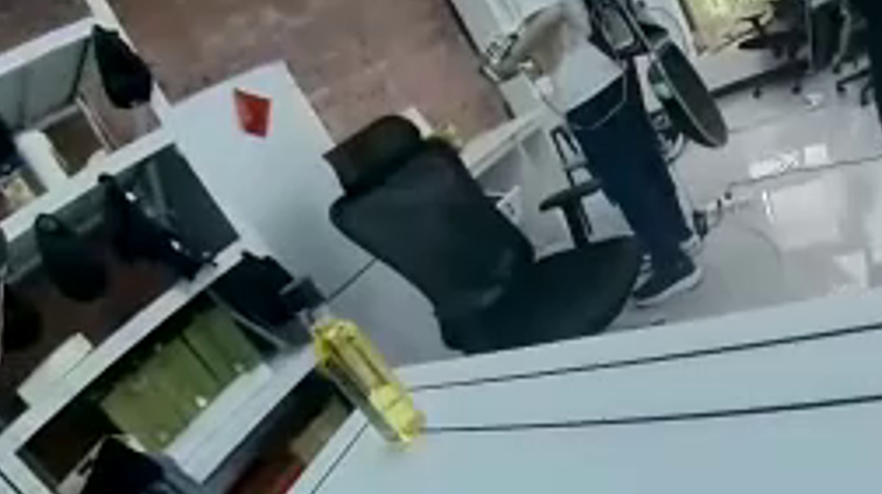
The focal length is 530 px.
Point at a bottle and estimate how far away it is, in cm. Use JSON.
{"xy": [351, 362], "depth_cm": 56.4}
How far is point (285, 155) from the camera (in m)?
1.946
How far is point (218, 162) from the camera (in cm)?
172.5
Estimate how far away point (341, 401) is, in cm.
219.0
